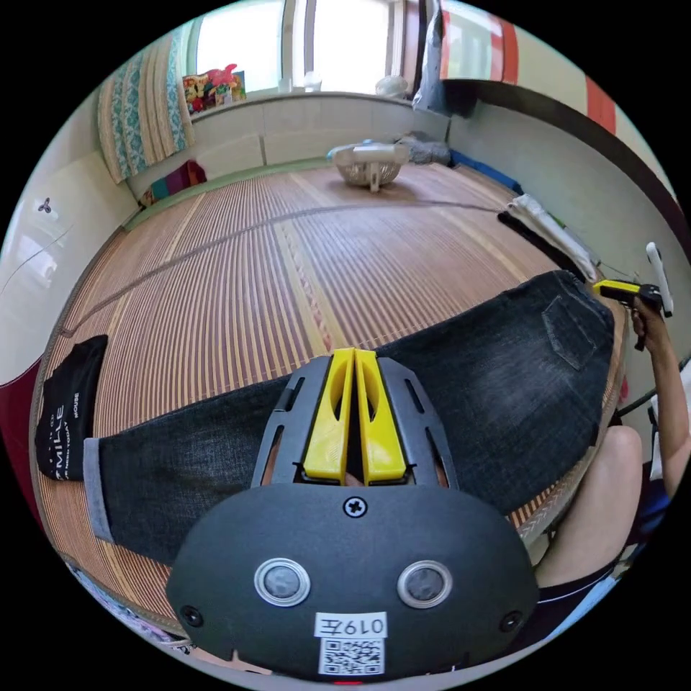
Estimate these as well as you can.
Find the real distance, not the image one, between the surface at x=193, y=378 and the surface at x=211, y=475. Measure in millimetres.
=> approx. 173 mm
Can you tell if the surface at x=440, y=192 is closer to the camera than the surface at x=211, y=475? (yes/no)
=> no
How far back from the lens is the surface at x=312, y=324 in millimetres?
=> approx. 355 mm
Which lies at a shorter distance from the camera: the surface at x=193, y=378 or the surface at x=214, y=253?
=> the surface at x=193, y=378
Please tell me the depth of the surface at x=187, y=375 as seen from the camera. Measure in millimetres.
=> approx. 297 mm
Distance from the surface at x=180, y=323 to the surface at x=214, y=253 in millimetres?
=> approx. 281 mm
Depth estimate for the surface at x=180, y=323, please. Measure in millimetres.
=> approx. 360 mm
